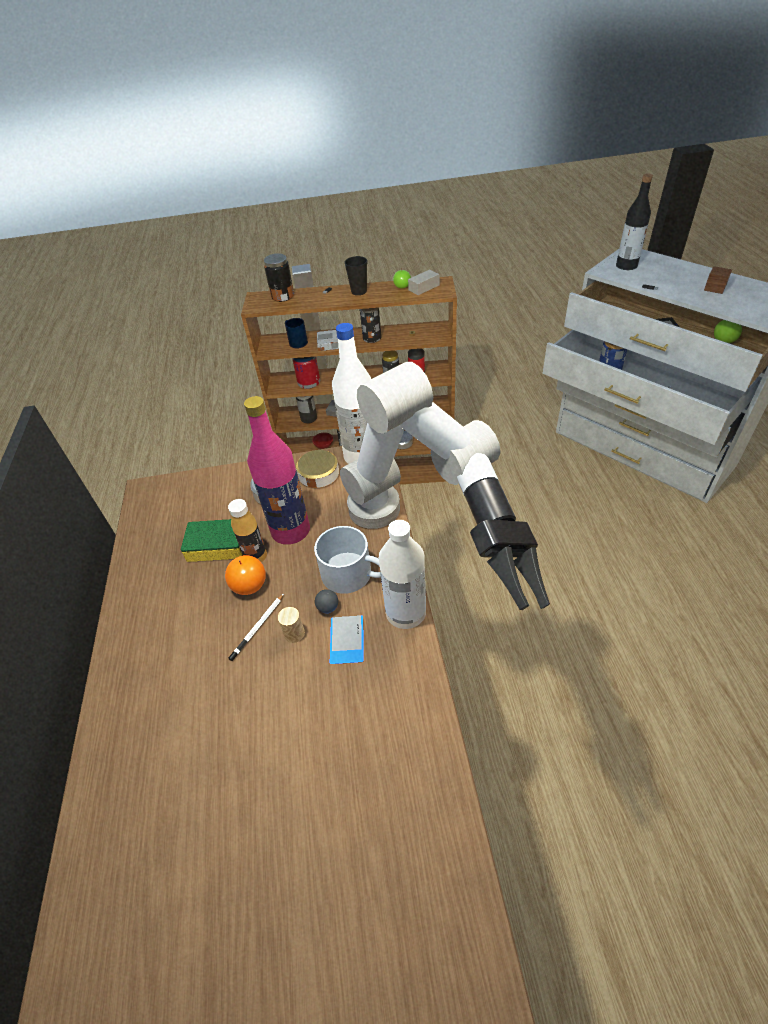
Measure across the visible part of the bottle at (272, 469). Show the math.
Physical size ≈ 7.3 cm
Edges: (252, 476), (294, 463)
Apparent size = sqrt((294 - 252)^2 + (476 - 463)^2) = 44 px
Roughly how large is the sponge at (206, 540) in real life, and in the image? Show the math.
Physical size ≈ 9.8 cm
Edges: (182, 542), (235, 538)
Apparent size = sqrt((235 - 182)^2 + (542 - 538)^2) = 53 px
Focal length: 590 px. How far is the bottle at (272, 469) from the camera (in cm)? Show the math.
Distance = focal length * physical size / apparent size = 590 * 7.3 / 44 = 97.9 cm
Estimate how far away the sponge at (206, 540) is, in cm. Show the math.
Distance = focal length * physical size / apparent size = 590 * 9.8 / 53 = 109.1 cm
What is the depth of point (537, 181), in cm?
474.1
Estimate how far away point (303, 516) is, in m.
1.09
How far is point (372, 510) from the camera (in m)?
1.10
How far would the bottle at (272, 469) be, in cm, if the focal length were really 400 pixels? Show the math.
Distance = focal length * physical size / apparent size = 400 * 7.3 / 44 = 66.4 cm
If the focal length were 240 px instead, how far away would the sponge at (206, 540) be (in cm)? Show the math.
Distance = focal length * physical size / apparent size = 240 * 9.8 / 53 = 44.4 cm
